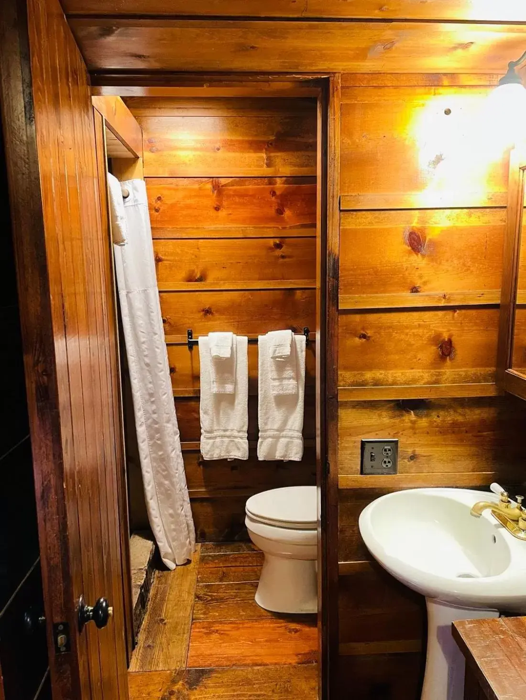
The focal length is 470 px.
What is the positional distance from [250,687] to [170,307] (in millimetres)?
1732

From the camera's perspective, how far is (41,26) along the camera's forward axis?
0.85m

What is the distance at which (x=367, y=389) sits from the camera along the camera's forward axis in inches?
57.2

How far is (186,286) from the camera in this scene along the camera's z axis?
2.50 metres

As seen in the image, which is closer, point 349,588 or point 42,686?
point 42,686

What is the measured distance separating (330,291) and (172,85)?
0.72 meters

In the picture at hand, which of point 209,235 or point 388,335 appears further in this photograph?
point 209,235

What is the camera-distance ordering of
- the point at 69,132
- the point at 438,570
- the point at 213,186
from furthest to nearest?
the point at 213,186
the point at 438,570
the point at 69,132

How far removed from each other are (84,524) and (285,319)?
1719 mm

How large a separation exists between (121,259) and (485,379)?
5.23ft

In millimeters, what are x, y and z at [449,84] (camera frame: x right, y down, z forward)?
(534, -762, 1354)

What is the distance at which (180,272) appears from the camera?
8.18 feet

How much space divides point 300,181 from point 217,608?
215cm

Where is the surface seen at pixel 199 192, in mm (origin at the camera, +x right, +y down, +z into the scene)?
(-328, -816, 2445)

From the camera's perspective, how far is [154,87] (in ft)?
4.26

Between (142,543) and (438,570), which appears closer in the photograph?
(438,570)

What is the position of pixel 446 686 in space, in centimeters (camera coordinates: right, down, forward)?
(48, 89, 125)

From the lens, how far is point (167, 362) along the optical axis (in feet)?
7.83

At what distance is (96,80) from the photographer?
1267 mm

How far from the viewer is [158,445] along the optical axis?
2359 millimetres

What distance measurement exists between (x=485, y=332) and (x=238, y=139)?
1.62 metres

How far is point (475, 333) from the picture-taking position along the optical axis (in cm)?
147

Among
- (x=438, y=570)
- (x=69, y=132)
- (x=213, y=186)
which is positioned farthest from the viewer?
(x=213, y=186)
